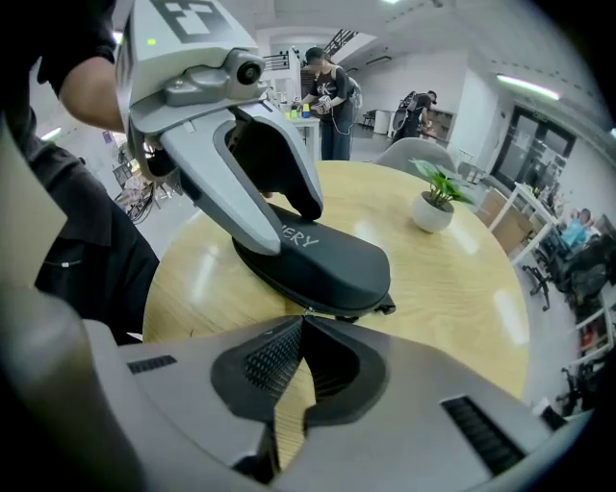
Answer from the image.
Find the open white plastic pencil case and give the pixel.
I'd need a view that shows the open white plastic pencil case, and this one doesn't.
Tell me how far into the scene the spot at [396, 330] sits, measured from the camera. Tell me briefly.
Maybe 4.2 inches.
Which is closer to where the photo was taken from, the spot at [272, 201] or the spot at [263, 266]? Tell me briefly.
The spot at [263, 266] sits closer.
